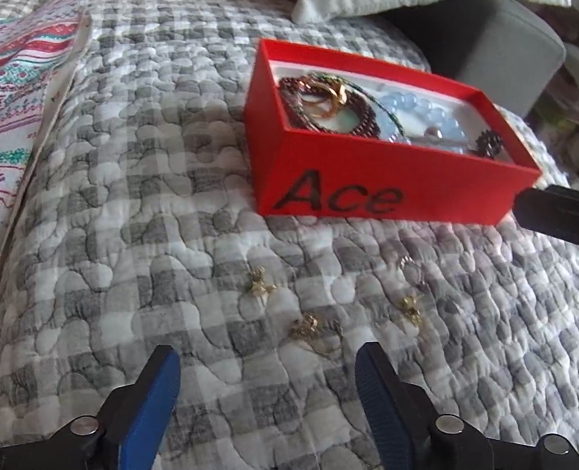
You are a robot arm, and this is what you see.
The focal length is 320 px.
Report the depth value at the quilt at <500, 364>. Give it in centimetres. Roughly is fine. roughly 18cm
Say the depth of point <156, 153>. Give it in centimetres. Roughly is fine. roughly 20cm
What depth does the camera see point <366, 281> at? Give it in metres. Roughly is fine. roughly 0.19m
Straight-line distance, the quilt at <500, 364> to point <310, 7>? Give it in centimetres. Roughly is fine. roughly 43cm
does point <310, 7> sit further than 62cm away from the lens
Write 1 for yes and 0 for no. 0
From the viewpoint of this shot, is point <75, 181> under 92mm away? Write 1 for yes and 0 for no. 0
